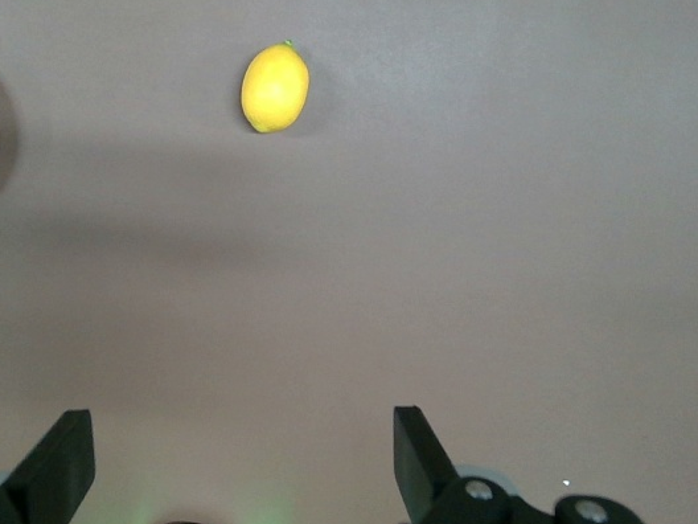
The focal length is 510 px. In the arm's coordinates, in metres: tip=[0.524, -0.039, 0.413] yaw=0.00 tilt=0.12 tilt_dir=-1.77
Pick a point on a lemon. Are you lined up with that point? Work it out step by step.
Lemon: at (276, 81)
Where the gripper would land: (273, 191)
Gap right in the image ≈ 0.007 m
Gap up in the image ≈ 0.117 m
Image right, in the arm's axes = (cos(yaw), sin(yaw)) = (cos(0.00), sin(0.00)) = (1.000, 0.000)
Image up, in the arm's axes = (-sin(yaw), cos(yaw)) = (0.000, 1.000)
Move = gap right × image right + gap up × image up = 0.007 × (1.000, 0.000) + 0.117 × (0.000, 1.000) = (0.007, 0.117) m
Target = tip + move = (0.524, -0.039) + (0.007, 0.117) = (0.531, 0.078) m
Length of the move = √(0.007² + 0.117²) = 0.117 m
Lined up (within 0.02 m)? 0.117 ≥ 0.02, so no
